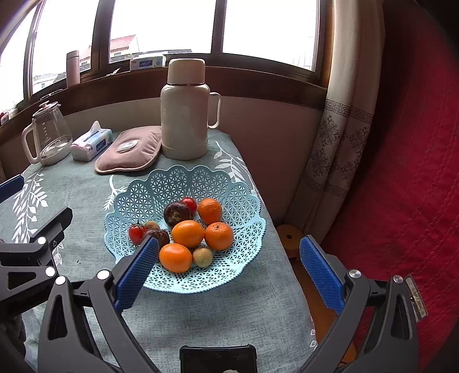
Between the cream thermos located at (184, 114) and the light-blue lattice fruit basket located at (230, 189), the one that comes first in depth is the light-blue lattice fruit basket.
